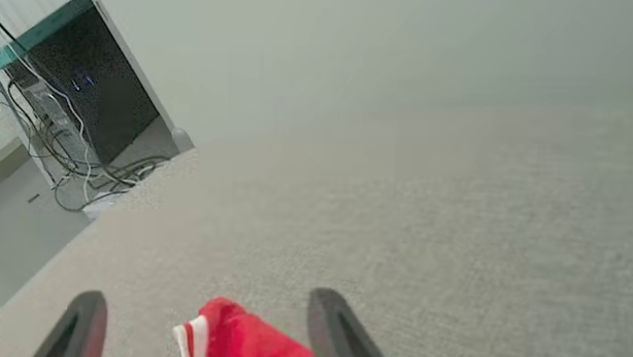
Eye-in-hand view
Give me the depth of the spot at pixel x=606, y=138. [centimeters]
32.8 centimeters

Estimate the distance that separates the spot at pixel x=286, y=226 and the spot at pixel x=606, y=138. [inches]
7.7 inches

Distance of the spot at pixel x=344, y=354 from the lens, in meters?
0.087 meters

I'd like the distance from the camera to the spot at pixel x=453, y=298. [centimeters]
24.7 centimeters

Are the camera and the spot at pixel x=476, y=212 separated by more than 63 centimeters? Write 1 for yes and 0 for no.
0

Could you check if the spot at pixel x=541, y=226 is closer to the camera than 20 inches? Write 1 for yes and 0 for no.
1

